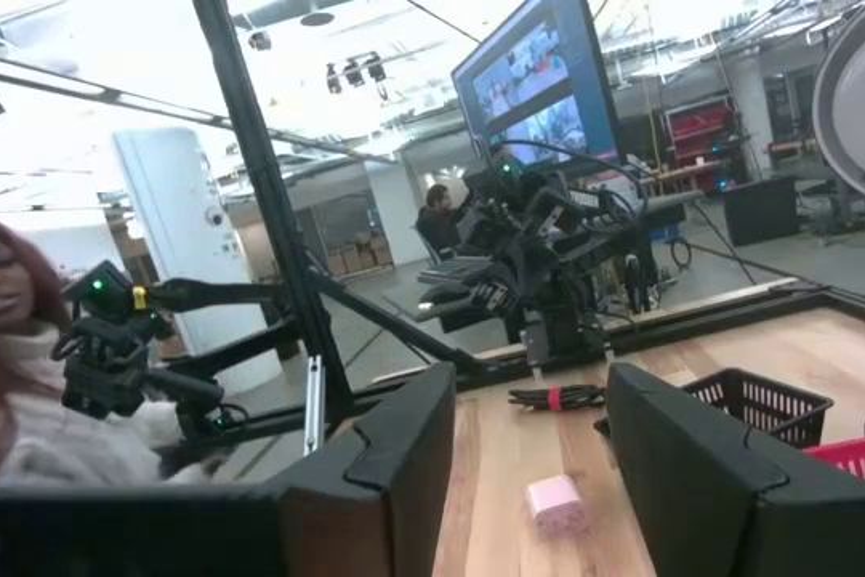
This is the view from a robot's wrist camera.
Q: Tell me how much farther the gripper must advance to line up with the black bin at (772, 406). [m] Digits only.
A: 0.291
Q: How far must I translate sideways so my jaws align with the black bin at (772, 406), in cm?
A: right: 24.0
